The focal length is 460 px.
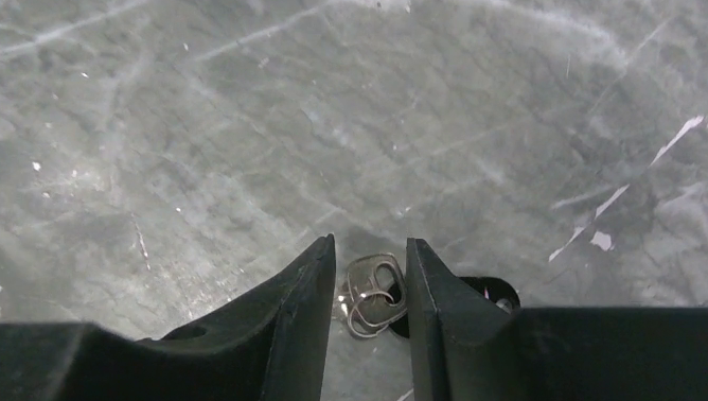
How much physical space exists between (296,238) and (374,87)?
0.205 feet

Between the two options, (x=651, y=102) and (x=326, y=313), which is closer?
(x=326, y=313)

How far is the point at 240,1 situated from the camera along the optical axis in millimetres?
174

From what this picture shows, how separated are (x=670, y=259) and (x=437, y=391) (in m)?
0.146

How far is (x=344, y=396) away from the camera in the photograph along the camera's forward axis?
16.5cm

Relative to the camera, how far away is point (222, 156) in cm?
17.1

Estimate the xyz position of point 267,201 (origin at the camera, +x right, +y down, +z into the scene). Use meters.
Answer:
(-0.031, 0.000, 0.170)

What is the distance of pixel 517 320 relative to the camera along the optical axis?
0.113ft

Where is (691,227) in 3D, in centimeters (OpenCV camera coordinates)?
(12.8, 1.0, 16.4)

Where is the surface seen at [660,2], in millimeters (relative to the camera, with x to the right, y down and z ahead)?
(121, -78, 169)

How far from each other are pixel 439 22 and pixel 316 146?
2.62 inches

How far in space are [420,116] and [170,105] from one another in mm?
92

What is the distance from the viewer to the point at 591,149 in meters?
0.167

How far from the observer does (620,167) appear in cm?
16.6

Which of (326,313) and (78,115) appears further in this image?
(78,115)

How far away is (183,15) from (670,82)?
0.188 meters

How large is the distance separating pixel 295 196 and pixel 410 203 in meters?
0.042

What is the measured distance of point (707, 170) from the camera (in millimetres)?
165

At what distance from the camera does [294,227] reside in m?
0.169

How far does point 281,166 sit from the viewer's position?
170mm

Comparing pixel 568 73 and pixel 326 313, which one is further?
pixel 568 73
